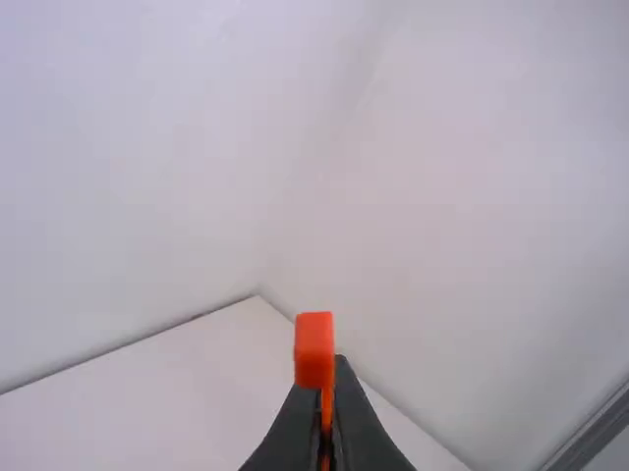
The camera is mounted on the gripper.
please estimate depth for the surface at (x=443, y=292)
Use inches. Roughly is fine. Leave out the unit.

34

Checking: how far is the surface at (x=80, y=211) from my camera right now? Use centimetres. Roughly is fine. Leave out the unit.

47

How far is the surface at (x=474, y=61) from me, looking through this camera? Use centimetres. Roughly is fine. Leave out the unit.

80

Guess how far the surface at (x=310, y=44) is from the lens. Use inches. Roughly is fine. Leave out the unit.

26

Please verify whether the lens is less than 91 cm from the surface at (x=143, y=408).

yes

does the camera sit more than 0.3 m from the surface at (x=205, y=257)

yes

